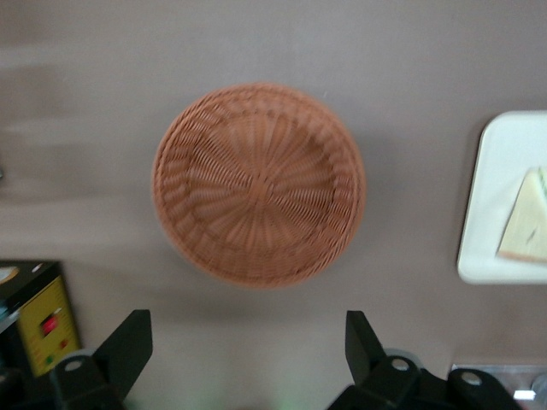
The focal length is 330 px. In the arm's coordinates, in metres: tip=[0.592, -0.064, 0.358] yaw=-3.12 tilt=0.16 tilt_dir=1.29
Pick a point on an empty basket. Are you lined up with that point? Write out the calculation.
Empty basket: pixel (259, 184)
Spot straight below the gripper: (277, 172)
Error right in the image ≈ -0.026 m
Error up in the image ≈ -0.017 m
Image right, in the arm's axes = (cos(yaw), sin(yaw)) = (cos(-3.12), sin(-3.12)) = (-1.000, -0.022)
Image up, in the arm's axes = (-sin(yaw), cos(yaw)) = (0.022, -1.000)
Move = error right × image right + error up × image up = -0.026 × (-1.000, -0.022) + (-0.017) × (0.022, -1.000) = (0.026, 0.018) m
Target = tip + move = (0.592, -0.064) + (0.026, 0.018) = (0.618, -0.046) m
Distance to move = √(0.026² + 0.018²) = 0.032 m
Lined up (within 0.02 m)? 0.032 ≥ 0.02, so no
